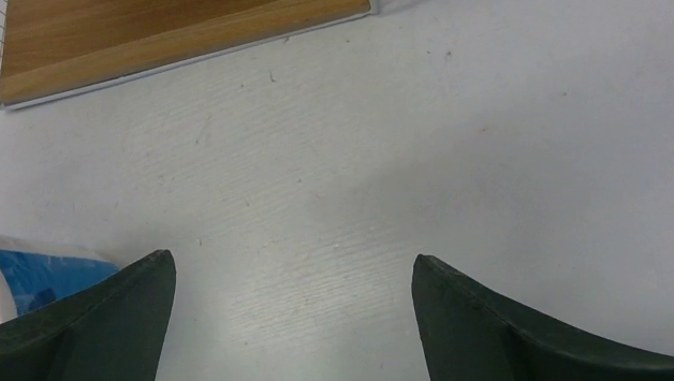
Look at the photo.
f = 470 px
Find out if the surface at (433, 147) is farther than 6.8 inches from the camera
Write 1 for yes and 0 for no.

1

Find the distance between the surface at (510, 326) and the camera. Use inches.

Looks like 3.5 inches.

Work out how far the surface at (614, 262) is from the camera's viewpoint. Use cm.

About 23.7 centimetres from the camera.

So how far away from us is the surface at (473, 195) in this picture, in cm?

Its depth is about 26.0 centimetres.

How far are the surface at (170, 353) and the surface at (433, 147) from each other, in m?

My estimate is 0.197 metres.

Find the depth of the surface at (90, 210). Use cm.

30.9 centimetres, roughly.

